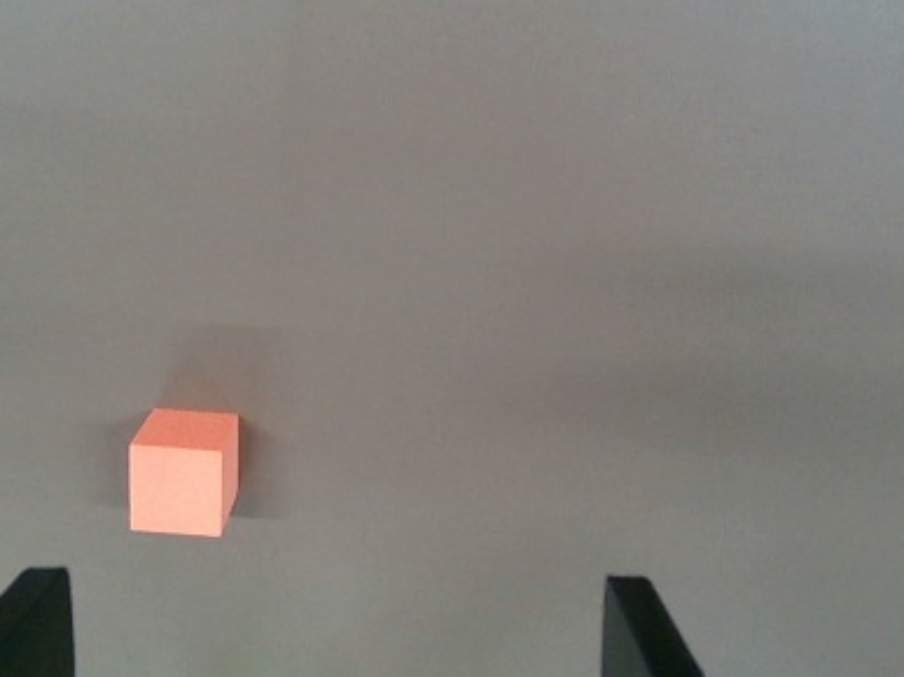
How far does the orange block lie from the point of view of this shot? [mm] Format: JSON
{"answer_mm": 585}
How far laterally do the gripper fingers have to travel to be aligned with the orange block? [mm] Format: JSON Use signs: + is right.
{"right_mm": -129}
